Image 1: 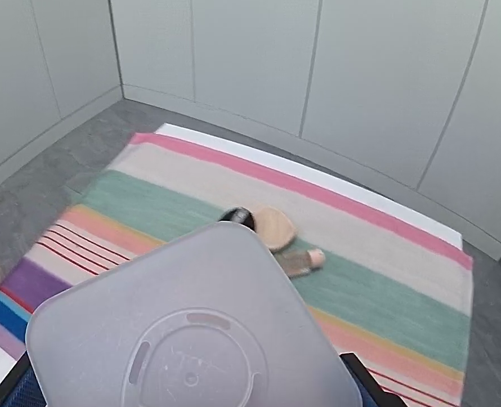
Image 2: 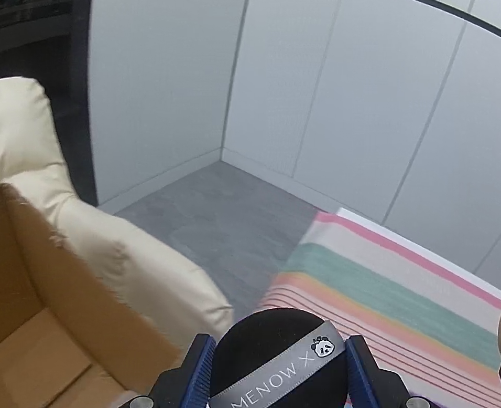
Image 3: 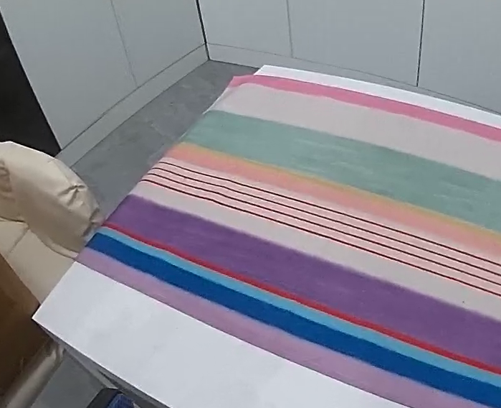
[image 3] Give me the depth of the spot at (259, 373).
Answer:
roughly 362 millimetres
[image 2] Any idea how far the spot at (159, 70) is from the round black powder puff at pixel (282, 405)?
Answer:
roughly 1223 millimetres
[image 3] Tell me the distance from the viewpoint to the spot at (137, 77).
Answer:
roughly 1558 millimetres
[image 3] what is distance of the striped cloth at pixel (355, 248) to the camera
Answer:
roughly 437 millimetres
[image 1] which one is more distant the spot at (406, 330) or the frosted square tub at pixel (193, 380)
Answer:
the spot at (406, 330)
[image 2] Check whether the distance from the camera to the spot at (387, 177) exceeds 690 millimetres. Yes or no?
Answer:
yes
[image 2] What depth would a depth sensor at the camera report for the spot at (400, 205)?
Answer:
roughly 1233 millimetres
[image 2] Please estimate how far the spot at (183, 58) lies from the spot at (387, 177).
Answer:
roughly 949 millimetres
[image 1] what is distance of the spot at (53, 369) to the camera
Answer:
roughly 76 millimetres
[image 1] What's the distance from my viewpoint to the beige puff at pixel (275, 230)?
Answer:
roughly 423 millimetres
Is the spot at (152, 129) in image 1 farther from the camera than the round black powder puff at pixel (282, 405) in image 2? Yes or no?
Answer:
yes
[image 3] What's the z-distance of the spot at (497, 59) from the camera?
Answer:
roughly 1064 millimetres
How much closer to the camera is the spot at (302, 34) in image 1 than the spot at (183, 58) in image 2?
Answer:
158 millimetres
